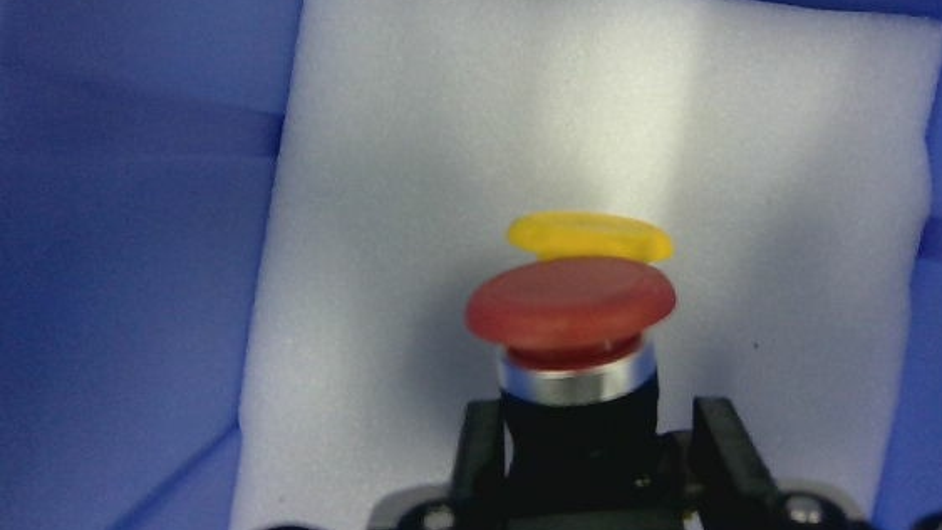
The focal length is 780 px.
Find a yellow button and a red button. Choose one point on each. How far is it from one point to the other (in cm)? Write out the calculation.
Yellow button: at (557, 235), depth ≈ 18.5 cm
Red button: at (564, 314), depth ≈ 15.3 cm
Gap in the image plane ≈ 1.2 cm
Depth gap = 18.5 − 15.3 = 3.2 cm
Distance = √(gap in the image plane² + depth gap²) = √(1.2² + 3.2²) = 3.4 cm
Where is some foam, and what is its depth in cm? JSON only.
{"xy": [475, 89], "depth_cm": 20.6}
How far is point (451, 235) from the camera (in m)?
0.207
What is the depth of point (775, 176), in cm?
20.8
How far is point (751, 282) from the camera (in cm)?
20.8
